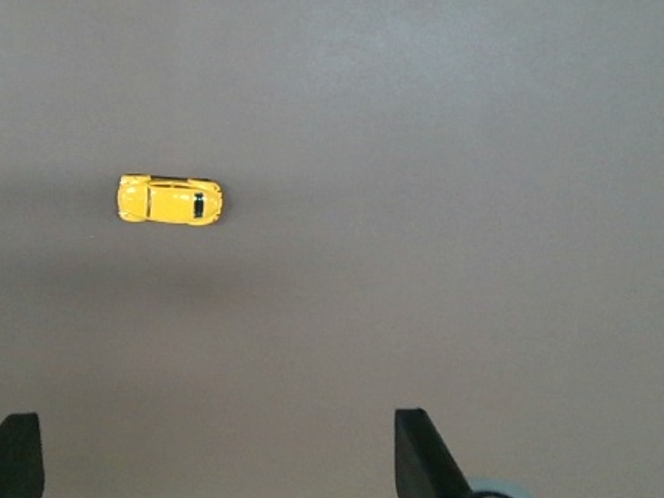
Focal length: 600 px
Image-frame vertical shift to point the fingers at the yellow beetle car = up
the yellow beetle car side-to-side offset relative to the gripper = left 94 mm
